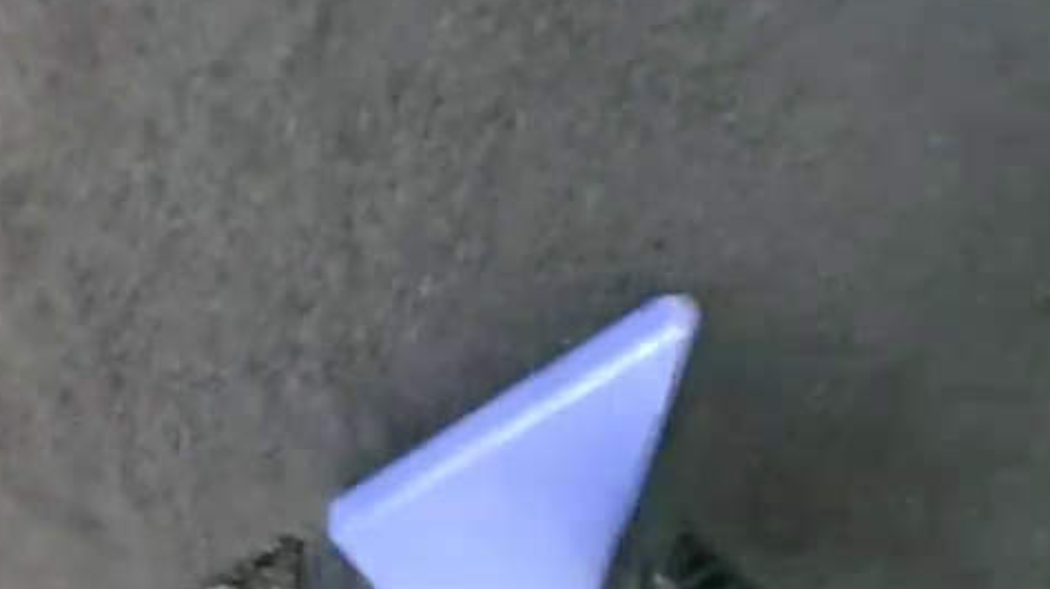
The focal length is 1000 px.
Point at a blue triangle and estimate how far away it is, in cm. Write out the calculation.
Pixel: (515, 503)
Edge pixels: (400, 458), (624, 536)
Span in the image = sqrt((624 - 400)^2 + (536 - 458)^2) = 237 px
True span ≈ 2.8 cm
Depth = focal length * true span / span in the image = 1000 * 2.8 / 237 = 11.8 cm
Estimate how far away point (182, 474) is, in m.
0.126
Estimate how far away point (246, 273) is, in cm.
11.3
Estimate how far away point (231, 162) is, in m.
0.107
